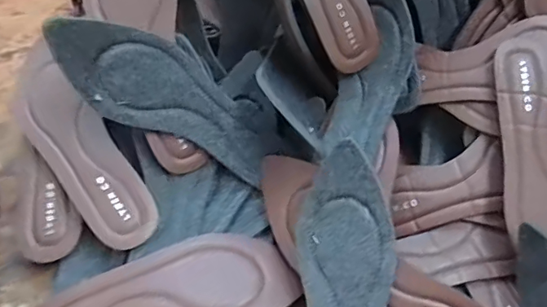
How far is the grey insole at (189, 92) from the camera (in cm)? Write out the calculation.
Opposite edges: (43, 28), (303, 150)
Actual size ≈ 25.8 cm
Size in pixels = sqrt((303 - 43)^2 + (150 - 28)^2) = 287 px
Focal length ≈ 500 px
Depth = focal length * actual size / size in pixels = 500 * 25.8 / 287 = 44.9 cm
